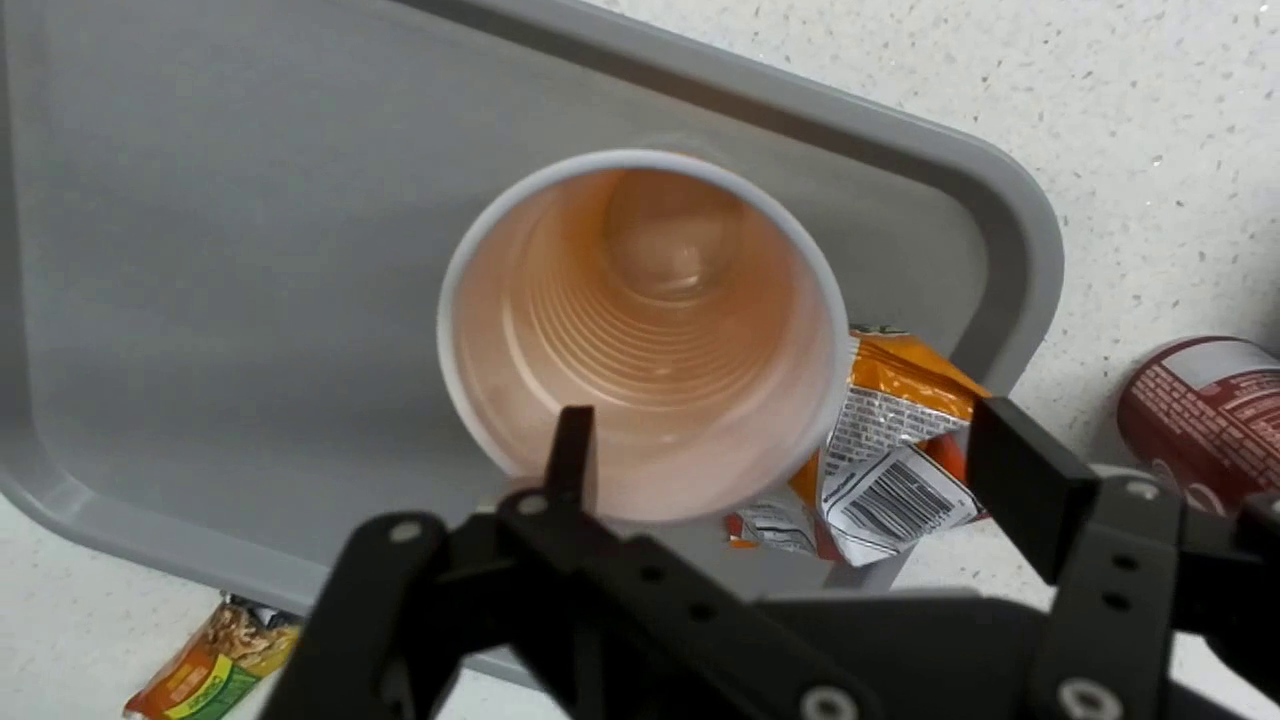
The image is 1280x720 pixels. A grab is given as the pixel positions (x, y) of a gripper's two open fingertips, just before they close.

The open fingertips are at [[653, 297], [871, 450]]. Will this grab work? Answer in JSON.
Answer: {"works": true}

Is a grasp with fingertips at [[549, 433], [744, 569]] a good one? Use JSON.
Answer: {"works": false, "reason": "finger_hits_object"}

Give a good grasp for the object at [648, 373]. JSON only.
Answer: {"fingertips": [[448, 148], [574, 451]]}

